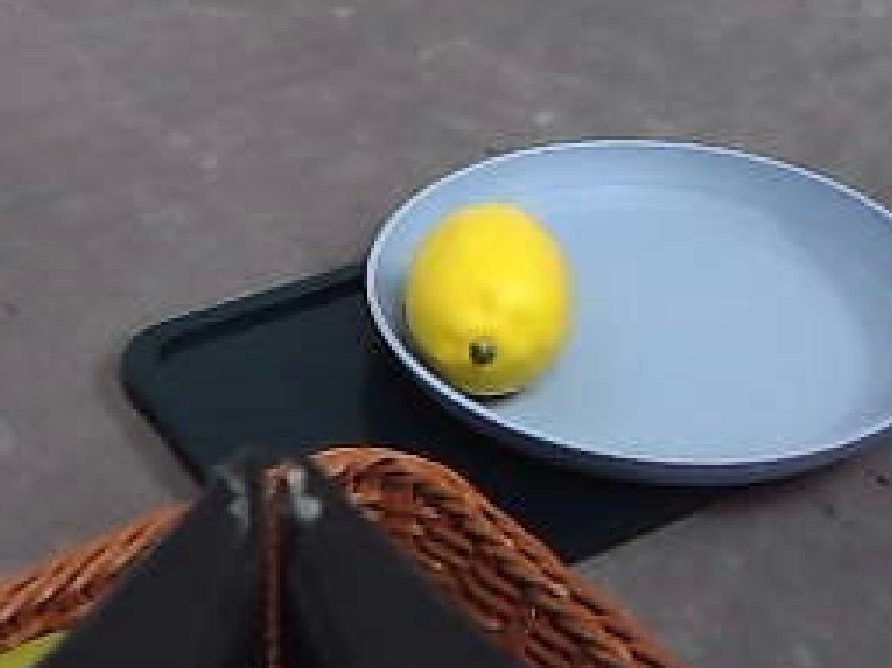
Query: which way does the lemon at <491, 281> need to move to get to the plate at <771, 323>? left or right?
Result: Right
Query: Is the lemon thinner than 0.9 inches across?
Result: Nope
